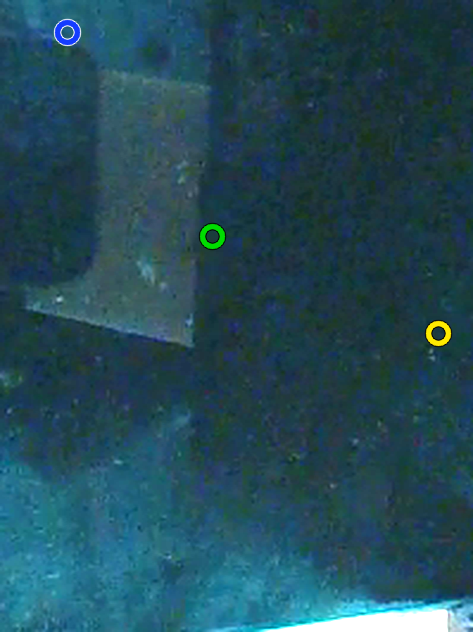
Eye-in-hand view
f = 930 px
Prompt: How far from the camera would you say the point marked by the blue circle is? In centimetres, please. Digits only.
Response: 7.6

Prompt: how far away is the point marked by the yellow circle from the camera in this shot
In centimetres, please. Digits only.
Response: 8.8

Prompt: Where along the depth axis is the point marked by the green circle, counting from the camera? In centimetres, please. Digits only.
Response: 8.2

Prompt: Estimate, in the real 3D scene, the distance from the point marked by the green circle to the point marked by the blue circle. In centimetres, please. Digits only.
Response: 2.2

